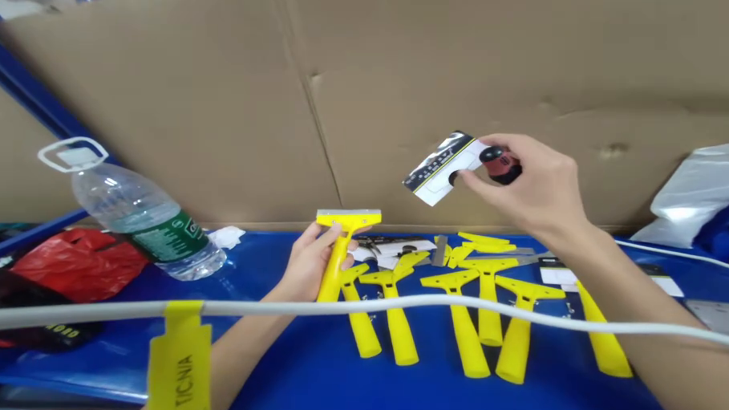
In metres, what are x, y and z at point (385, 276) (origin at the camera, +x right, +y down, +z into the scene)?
(0.039, 0.166, 0.435)

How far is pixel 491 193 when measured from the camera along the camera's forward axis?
0.843ft

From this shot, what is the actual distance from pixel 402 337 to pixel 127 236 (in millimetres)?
463

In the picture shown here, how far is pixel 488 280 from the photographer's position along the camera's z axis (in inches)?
15.84

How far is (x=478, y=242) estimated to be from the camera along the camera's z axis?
0.503 metres

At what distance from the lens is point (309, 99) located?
39.0 centimetres

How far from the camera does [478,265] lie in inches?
17.17

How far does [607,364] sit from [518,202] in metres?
0.277

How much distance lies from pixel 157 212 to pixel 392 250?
392 mm

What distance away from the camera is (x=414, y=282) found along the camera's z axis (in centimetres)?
42.2

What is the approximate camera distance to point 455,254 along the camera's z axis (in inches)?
18.79

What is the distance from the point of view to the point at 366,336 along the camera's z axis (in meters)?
0.337

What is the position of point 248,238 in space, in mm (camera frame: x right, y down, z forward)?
(-288, 112, 649)

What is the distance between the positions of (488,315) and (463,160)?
0.945ft

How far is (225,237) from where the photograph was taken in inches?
23.92

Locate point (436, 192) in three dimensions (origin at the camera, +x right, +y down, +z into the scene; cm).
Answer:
(9.1, -2.0, 31.3)
